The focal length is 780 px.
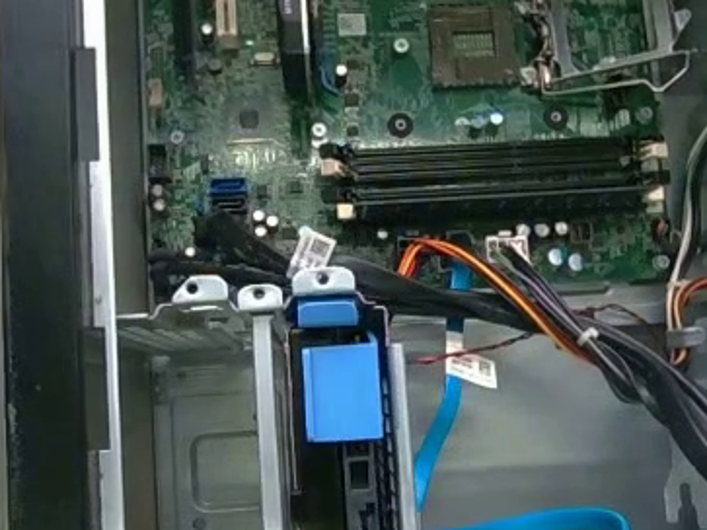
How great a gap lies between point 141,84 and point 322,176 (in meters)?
0.101

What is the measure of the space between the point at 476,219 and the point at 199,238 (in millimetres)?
127

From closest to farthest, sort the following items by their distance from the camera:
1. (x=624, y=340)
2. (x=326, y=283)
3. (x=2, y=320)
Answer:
1. (x=2, y=320)
2. (x=326, y=283)
3. (x=624, y=340)

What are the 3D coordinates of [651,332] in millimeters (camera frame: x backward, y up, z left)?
(-367, -32, -142)

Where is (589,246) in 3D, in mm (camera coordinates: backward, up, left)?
(-369, 8, -112)

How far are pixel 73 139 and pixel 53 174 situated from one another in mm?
11

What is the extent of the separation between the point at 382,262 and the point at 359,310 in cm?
14.6

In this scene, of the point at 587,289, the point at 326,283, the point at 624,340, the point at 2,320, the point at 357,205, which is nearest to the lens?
the point at 2,320

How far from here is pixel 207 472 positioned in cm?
36.4

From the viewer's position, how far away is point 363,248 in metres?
0.364

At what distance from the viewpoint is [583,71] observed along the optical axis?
1.257 ft

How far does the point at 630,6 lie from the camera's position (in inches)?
15.36

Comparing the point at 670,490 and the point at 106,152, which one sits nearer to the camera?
the point at 106,152

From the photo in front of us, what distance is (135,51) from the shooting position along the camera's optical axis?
0.371 meters

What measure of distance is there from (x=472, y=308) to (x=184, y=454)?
159 mm

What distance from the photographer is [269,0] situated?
387 mm

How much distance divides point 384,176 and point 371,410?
17.1cm

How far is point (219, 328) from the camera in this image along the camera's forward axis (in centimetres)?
27.2

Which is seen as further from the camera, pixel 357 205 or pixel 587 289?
pixel 587 289

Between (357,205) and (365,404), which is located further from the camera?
(357,205)

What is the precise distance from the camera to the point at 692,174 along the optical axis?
0.372 metres

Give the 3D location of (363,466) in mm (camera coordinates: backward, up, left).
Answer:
(-218, -58, -3)

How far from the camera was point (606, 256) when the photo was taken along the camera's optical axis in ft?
1.213
